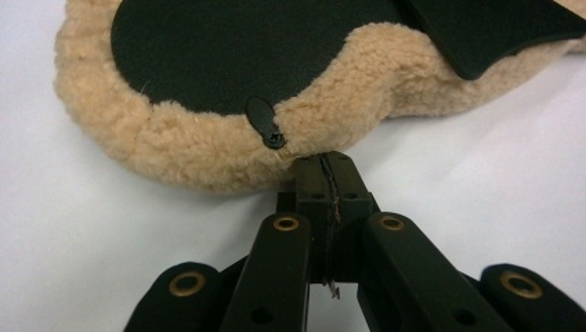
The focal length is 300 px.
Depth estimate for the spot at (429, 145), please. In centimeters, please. 14.5 cm
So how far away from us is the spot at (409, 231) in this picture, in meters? 0.070 m
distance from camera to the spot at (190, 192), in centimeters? 14.2 cm
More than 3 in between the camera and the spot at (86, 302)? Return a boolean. true
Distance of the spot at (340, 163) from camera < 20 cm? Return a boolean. true
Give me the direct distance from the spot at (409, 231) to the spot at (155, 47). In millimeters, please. 122 mm
